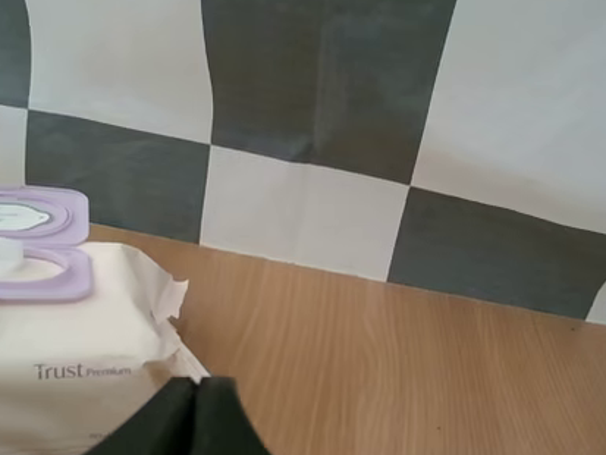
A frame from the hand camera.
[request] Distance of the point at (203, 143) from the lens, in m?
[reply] 0.438 metres.
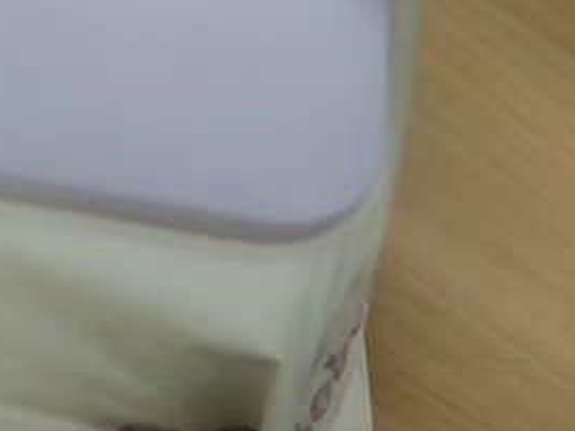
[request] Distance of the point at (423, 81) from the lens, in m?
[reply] 0.222 metres.
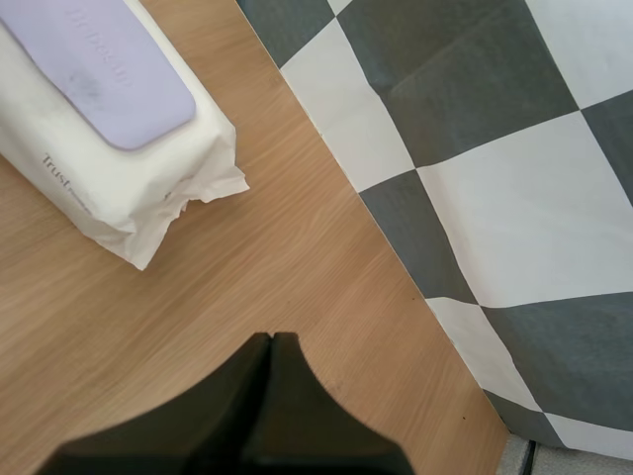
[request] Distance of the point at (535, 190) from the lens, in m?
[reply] 0.287 metres.
